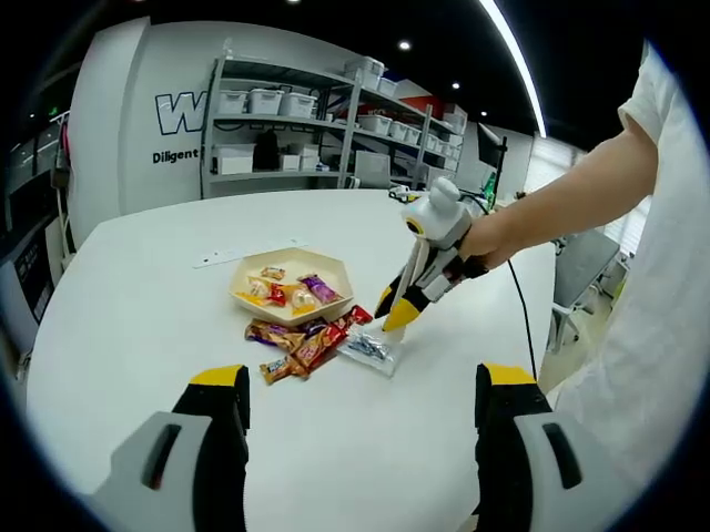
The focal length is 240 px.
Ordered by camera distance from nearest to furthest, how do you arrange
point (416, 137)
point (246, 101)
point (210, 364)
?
point (210, 364), point (246, 101), point (416, 137)

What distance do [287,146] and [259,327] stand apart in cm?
278.3

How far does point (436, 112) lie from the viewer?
155.22 inches

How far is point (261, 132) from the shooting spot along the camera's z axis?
224.5 centimetres

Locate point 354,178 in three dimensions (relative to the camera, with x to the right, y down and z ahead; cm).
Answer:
(-6.0, -97.3, 251.7)

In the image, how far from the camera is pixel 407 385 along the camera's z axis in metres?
0.264

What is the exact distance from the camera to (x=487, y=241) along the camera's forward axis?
0.268 m

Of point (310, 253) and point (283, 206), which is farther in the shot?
point (283, 206)

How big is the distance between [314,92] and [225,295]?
123.45 inches

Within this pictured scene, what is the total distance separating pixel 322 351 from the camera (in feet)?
0.900

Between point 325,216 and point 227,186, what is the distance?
2035 millimetres

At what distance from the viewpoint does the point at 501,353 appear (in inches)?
12.95

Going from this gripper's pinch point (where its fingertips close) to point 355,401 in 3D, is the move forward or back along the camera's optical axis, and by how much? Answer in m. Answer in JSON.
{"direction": "forward", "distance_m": 0.110}

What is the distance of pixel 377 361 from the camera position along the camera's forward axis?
0.287 metres

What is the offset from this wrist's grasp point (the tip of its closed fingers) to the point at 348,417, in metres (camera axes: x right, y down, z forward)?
(-0.009, 0.113, 0.090)

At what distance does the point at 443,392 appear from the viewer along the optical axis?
0.840 feet

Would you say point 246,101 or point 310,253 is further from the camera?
point 246,101

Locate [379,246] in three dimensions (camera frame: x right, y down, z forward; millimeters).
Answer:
(56, -52, 642)

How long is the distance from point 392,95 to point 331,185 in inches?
60.53

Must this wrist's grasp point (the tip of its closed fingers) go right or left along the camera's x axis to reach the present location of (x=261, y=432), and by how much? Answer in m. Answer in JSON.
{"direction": "left", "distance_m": 0.096}

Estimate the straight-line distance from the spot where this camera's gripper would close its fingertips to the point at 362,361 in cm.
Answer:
17.8

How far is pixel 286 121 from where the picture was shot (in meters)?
1.848

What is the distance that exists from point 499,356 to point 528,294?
0.336m

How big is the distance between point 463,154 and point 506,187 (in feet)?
4.156

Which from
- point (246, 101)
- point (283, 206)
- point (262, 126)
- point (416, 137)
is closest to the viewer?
point (283, 206)

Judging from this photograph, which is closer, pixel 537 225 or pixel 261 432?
pixel 261 432

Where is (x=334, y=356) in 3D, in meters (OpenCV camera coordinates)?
(-0.033, 0.119, 0.290)
